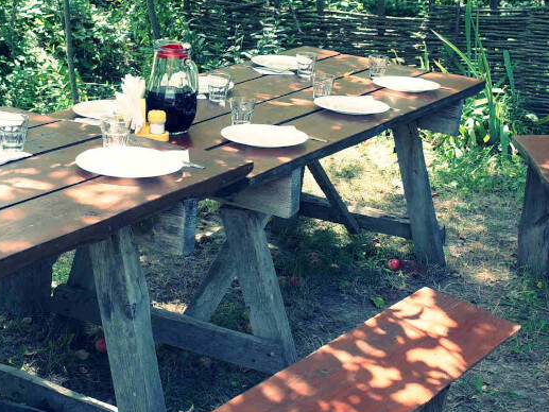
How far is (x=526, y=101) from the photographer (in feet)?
18.6

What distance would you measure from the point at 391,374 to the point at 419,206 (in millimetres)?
1844

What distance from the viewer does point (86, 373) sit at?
10.6 feet

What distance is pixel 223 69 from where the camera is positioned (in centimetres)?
398

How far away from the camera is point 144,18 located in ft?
20.6

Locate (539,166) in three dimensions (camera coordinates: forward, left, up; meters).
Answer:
(3.90, -0.99, 0.15)

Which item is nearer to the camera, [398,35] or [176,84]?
[176,84]

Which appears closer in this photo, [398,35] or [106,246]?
[106,246]

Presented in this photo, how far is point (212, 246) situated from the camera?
171 inches

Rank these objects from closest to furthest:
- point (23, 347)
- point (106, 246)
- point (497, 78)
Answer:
1. point (106, 246)
2. point (23, 347)
3. point (497, 78)

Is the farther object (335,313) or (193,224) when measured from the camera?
(335,313)

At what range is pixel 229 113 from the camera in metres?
3.26

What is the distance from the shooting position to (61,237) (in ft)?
6.77

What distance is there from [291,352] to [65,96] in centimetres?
338

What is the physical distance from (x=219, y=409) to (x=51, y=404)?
88 centimetres

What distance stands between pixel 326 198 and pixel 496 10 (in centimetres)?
177

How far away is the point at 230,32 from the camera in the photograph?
632 centimetres

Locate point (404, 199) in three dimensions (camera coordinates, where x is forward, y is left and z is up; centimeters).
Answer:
(503, -63, 4)

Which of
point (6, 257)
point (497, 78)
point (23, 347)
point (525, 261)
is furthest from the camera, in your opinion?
point (497, 78)

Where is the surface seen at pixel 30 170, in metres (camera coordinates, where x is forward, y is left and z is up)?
(2.49, 0.61, 0.09)

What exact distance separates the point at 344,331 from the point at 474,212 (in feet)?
4.66

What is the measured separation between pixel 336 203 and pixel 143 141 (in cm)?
173

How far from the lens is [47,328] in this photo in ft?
11.3
